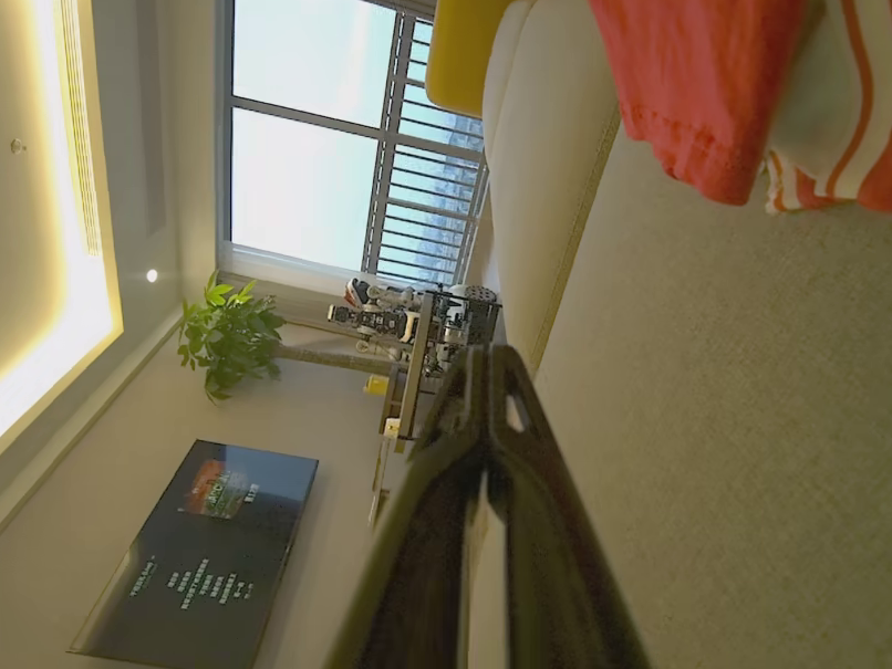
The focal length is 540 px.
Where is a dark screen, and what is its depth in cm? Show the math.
Position in the image: (201, 549)
Edges: (136, 536), (279, 584)
Apparent size = sqrt((279 - 136)**2 + (584 - 536)**2) = 151 px
Actual size ~ 73.2 cm
Distance from the camera = focal length * actual size / apparent size = 540 * 73.2 / 151 = 261.8 cm
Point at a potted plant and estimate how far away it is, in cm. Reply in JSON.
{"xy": [230, 336], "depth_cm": 364.7}
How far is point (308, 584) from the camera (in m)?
2.609
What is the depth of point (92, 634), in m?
2.167
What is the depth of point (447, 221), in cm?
436.7
